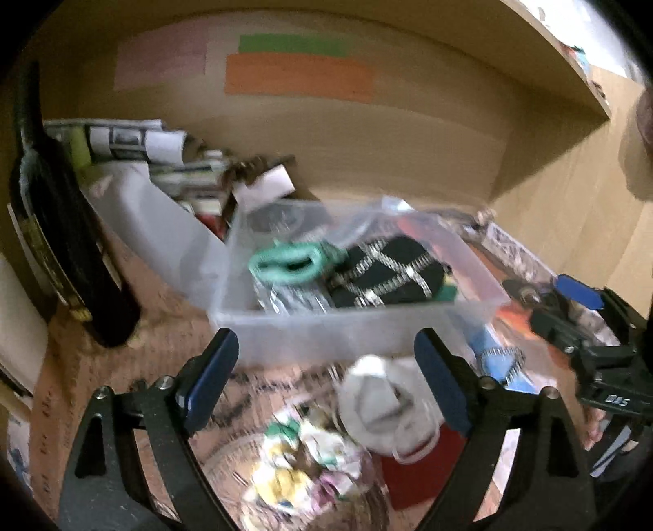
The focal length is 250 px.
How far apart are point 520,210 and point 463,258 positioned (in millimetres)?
265

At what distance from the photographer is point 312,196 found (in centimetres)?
39.0

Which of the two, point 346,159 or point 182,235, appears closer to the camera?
point 182,235

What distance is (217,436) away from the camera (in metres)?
0.142

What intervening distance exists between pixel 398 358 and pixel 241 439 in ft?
0.505

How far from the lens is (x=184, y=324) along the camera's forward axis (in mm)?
216

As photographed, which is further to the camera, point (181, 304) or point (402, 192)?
point (402, 192)

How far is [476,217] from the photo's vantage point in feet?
1.524

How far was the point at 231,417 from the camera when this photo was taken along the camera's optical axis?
6.22 inches

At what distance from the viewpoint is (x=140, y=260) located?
6.63 inches

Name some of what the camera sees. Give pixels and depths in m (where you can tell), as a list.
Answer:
- teal scrunchie (286,265): 0.192 m
- black pouch (387,274): 0.236 m
- clear bin (339,327)
- crumpled floral cloth (310,462): 0.129 m
- rolled grey-white sock (383,404): 0.152 m

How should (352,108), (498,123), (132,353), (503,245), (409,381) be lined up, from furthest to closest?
1. (503,245)
2. (498,123)
3. (352,108)
4. (132,353)
5. (409,381)

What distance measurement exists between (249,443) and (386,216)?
280 mm

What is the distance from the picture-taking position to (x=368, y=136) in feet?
1.120

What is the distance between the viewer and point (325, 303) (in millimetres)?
229

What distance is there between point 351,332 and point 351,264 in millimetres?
103

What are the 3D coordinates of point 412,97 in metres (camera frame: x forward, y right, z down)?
(0.306, 0.132, -0.254)

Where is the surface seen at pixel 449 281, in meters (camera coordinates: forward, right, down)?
(0.256, 0.137, 0.019)
